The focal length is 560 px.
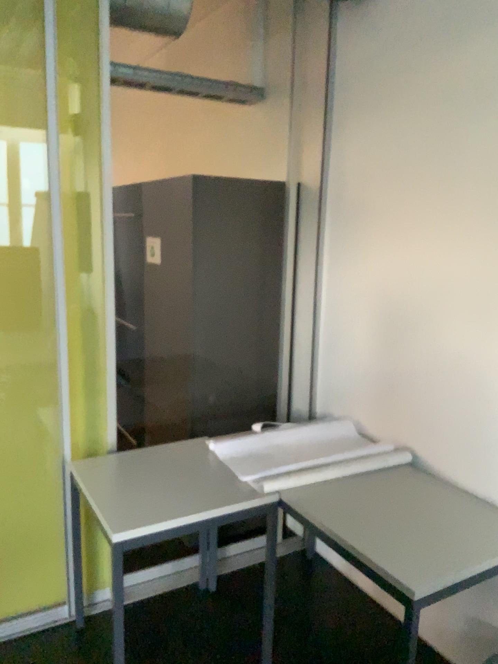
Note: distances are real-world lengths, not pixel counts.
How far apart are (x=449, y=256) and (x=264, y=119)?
1528 millimetres

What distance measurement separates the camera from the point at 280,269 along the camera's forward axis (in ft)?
9.27

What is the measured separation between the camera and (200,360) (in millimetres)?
2740

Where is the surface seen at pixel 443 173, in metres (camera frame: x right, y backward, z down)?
(0.72, -2.05, -0.55)

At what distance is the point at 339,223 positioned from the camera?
2.59 m

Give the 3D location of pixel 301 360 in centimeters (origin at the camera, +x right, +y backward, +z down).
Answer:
(28, -295, 19)

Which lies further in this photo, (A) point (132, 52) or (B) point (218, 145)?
(A) point (132, 52)

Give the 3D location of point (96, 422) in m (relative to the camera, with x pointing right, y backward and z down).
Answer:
(-0.64, -2.33, 0.41)

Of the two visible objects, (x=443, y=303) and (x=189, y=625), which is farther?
(x=189, y=625)

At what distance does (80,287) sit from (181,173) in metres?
2.13

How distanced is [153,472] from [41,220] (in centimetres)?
103

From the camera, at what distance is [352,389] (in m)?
2.58

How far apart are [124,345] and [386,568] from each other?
2.20 m

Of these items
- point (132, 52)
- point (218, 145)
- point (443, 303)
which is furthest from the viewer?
point (132, 52)

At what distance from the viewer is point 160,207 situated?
9.59 ft

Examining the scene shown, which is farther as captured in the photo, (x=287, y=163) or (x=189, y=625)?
(x=287, y=163)

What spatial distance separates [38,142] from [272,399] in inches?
66.8

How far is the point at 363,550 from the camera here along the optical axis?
1637 millimetres

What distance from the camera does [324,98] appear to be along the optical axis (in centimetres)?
266

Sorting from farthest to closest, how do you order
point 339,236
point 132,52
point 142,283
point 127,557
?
point 132,52 → point 142,283 → point 127,557 → point 339,236

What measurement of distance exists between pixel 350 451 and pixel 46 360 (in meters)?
1.27

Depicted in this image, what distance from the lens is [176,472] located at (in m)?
2.11

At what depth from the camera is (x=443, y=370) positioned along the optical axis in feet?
6.90
